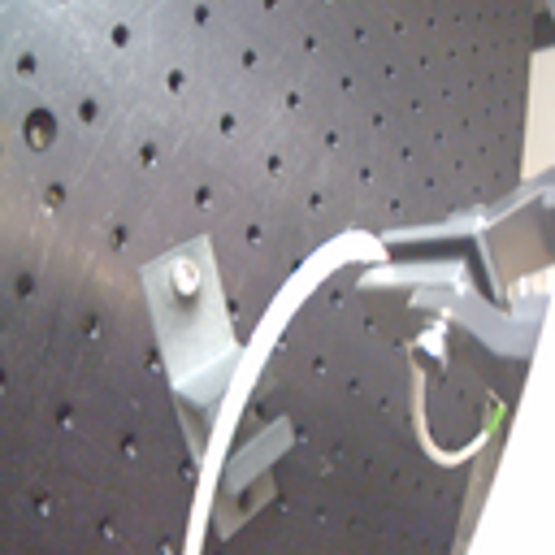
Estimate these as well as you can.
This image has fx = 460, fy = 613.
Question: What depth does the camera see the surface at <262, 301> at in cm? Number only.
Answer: 18.8

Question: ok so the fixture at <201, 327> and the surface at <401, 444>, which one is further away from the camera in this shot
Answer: surface at <401, 444>

